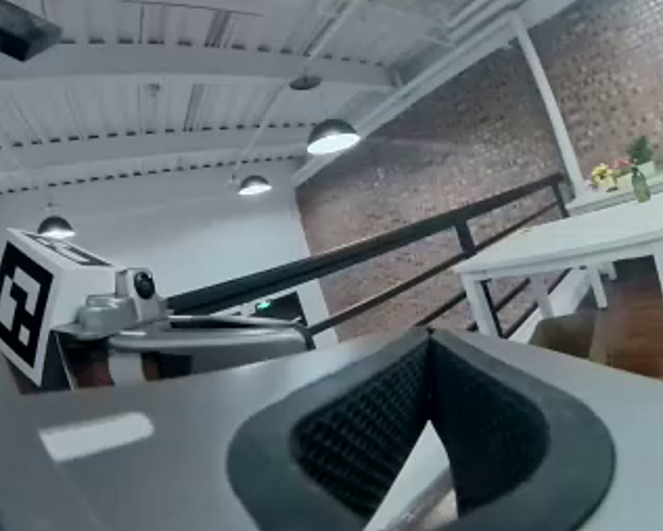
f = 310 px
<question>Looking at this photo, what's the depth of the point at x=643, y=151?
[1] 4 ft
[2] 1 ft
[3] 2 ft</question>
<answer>[1] 4 ft</answer>
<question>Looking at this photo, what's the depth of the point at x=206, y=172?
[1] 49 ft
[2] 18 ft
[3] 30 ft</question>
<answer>[2] 18 ft</answer>
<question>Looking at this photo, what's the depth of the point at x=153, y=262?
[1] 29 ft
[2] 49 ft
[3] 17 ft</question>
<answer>[3] 17 ft</answer>
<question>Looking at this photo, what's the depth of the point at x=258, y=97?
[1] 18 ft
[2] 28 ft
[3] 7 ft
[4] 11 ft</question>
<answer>[4] 11 ft</answer>
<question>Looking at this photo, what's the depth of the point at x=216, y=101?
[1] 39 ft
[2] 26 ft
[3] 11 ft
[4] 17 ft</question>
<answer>[3] 11 ft</answer>
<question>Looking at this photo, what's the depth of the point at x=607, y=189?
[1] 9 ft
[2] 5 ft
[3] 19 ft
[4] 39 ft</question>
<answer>[2] 5 ft</answer>
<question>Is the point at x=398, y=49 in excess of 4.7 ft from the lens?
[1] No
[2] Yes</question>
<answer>[2] Yes</answer>
